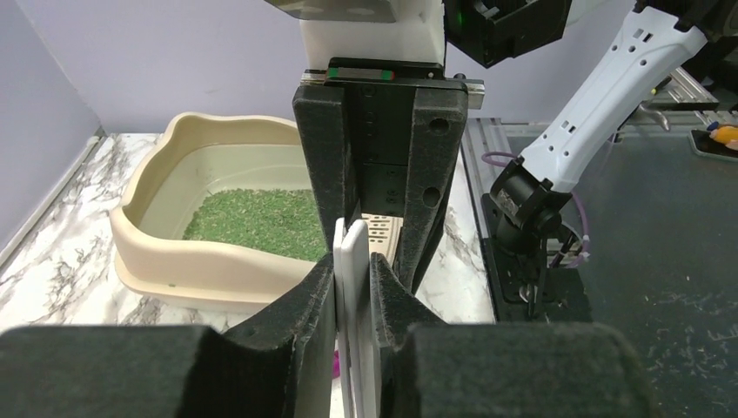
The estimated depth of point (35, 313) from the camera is 50.6 cm.
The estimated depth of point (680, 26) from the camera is 34.2 cm.
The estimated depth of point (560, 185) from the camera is 43.6 cm.
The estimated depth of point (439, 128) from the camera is 15.0 cm.
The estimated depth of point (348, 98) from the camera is 16.0 cm.
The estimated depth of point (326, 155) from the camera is 16.6 cm.
